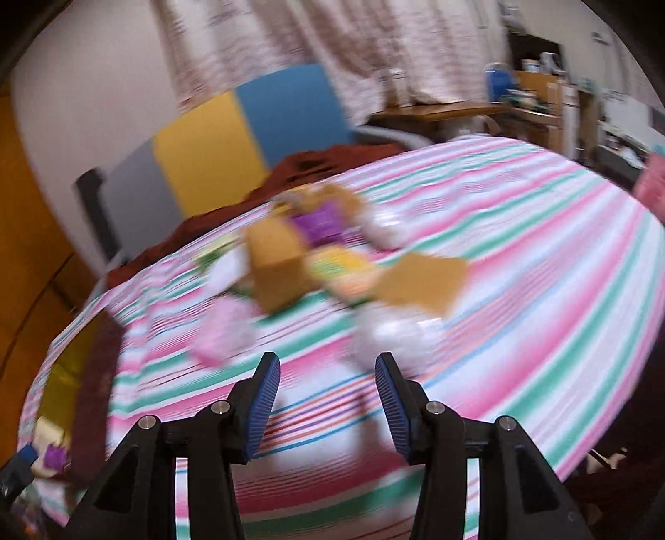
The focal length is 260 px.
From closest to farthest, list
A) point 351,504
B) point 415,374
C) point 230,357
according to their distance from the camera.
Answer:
point 351,504, point 415,374, point 230,357

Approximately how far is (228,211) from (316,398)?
46.4 centimetres

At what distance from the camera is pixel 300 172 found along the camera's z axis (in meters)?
0.61

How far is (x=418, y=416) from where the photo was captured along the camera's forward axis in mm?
71

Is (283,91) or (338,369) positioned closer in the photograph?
(338,369)

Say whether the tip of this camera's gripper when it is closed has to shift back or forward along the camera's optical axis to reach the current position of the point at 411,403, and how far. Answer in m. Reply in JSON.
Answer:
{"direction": "back", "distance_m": 0.051}

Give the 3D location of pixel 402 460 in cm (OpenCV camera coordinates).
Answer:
(4.3, 9.8, 11.8)

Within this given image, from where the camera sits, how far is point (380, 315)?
0.515 ft

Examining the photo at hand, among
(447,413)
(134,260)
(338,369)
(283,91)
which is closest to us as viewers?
(447,413)

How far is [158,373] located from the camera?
22.7 cm

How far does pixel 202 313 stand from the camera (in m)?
0.28

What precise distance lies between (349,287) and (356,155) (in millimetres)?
568

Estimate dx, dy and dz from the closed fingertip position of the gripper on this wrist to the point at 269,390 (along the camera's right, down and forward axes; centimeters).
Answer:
(-2.5, 0.6, -2.8)

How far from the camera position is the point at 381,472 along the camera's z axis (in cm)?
11.6

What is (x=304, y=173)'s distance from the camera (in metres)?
0.61

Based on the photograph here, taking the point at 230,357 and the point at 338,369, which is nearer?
the point at 338,369

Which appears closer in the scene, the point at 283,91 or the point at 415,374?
the point at 415,374

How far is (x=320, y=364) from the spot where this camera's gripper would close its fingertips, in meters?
0.06

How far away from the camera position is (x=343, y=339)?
199 mm

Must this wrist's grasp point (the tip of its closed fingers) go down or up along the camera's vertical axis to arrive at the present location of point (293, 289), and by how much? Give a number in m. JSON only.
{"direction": "up", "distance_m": 0.037}

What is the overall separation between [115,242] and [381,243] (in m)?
1.30

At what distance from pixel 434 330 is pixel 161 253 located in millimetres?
615

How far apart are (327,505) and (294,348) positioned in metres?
0.13

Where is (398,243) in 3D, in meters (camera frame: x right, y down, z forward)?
(0.075, -0.048, 0.255)

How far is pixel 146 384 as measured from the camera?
0.22 m

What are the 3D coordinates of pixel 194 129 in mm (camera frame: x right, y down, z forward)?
(-521, -635, 762)

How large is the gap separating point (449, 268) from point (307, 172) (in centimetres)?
54.8
